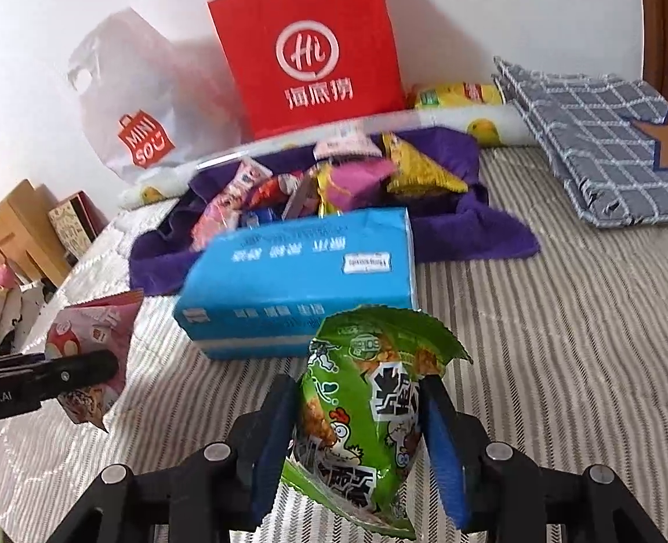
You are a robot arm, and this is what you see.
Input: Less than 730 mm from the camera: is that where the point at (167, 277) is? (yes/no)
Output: Yes.
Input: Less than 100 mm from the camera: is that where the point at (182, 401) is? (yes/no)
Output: No.
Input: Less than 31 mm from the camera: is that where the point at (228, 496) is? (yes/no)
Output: No.
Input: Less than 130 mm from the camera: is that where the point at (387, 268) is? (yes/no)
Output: No.
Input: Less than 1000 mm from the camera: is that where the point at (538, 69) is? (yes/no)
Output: Yes.
